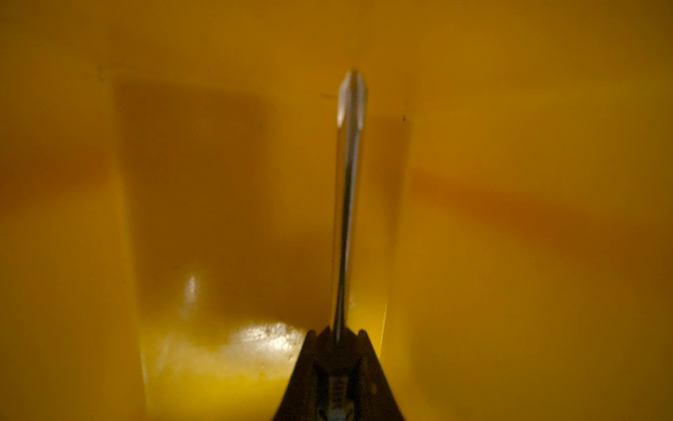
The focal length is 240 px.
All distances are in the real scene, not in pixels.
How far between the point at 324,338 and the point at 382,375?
2.6cm

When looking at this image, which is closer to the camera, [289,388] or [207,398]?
[289,388]

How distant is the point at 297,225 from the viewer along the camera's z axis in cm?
9.1

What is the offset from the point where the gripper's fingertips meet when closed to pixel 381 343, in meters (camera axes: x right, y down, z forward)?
(0.024, 0.014, 0.024)

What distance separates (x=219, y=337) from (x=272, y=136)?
75 millimetres

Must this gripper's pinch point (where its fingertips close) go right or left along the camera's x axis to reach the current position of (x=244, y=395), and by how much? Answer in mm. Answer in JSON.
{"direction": "left", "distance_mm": 38}

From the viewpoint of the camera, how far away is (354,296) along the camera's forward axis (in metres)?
0.106

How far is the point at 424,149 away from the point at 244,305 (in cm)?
8.9

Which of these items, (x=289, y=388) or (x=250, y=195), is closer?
(x=289, y=388)

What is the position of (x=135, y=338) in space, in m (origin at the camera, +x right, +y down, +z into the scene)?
(-0.069, 0.043, 0.081)

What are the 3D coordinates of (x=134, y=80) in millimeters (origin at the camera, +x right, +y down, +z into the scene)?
(-55, -32, 64)

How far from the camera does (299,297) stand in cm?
9.8

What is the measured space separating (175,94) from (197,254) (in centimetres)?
4.8

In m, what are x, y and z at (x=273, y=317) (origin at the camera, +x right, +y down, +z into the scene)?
(-0.025, 0.043, 0.097)

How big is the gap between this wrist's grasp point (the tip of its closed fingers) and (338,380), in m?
0.025

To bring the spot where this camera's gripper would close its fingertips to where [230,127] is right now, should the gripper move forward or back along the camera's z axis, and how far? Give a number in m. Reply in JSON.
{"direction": "back", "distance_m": 0.019}

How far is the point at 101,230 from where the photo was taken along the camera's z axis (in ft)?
0.213

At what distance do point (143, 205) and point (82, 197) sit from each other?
0.015 meters

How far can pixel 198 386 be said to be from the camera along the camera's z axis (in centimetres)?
9.4

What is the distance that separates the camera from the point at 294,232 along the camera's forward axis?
0.091 m

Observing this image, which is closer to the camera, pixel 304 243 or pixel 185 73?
pixel 185 73

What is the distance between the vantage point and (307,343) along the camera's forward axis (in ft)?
0.271

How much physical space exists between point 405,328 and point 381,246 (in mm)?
34

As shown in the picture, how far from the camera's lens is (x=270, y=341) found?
3.90 inches

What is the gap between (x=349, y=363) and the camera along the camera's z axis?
0.074m
